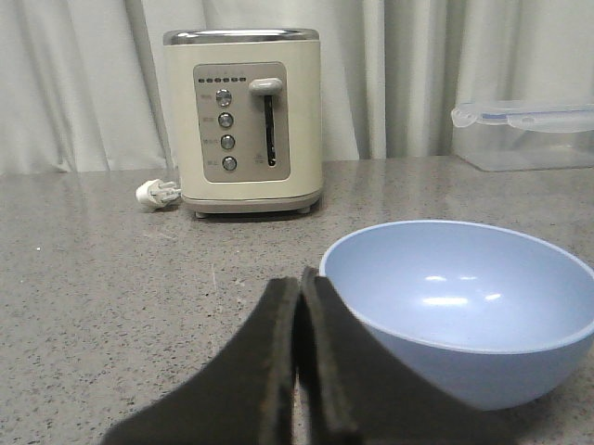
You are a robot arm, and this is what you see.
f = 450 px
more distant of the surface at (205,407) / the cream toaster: The cream toaster.
